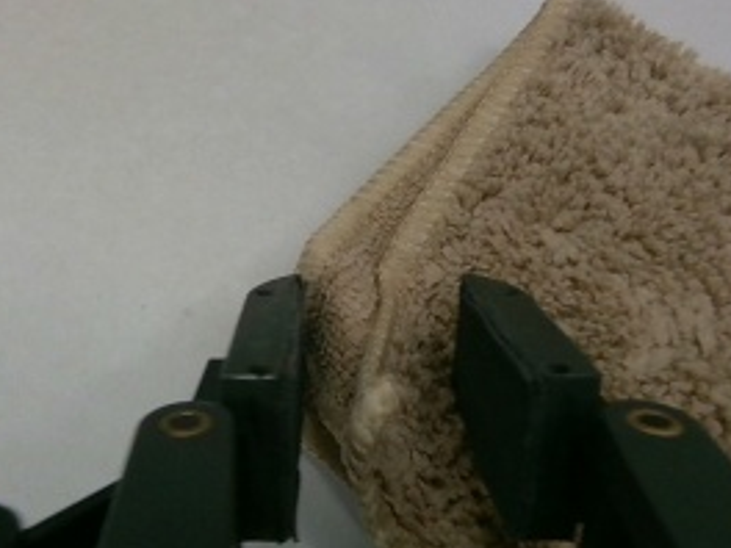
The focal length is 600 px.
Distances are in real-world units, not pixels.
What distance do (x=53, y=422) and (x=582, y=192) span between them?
0.112 metres

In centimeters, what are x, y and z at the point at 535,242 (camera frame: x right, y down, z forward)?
(3.1, -0.6, 11.4)

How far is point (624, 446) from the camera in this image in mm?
64

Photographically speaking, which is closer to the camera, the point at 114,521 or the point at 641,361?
the point at 114,521

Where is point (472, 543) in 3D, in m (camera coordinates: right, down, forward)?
(0.016, 0.040, 0.088)

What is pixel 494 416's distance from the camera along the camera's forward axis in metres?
0.081

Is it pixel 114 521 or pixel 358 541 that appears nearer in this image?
pixel 114 521

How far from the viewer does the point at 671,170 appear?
12.8 centimetres

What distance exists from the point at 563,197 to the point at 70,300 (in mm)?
102

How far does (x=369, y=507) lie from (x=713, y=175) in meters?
0.098

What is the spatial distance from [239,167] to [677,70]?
0.106m

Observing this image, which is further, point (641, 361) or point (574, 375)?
point (641, 361)

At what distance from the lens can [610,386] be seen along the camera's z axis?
10.1 centimetres

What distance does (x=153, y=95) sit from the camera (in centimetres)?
14.5

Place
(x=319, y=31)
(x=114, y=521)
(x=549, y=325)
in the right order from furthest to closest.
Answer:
1. (x=319, y=31)
2. (x=549, y=325)
3. (x=114, y=521)

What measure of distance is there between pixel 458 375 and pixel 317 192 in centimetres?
6.1

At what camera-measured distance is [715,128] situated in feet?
0.449

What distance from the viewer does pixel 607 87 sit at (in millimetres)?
142

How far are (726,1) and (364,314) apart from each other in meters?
0.157

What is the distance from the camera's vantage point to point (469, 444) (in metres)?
0.094

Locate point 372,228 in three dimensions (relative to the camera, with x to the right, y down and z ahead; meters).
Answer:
(0.001, -0.009, 0.114)

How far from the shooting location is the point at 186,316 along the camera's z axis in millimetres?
123

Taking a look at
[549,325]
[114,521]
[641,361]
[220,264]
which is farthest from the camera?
[220,264]
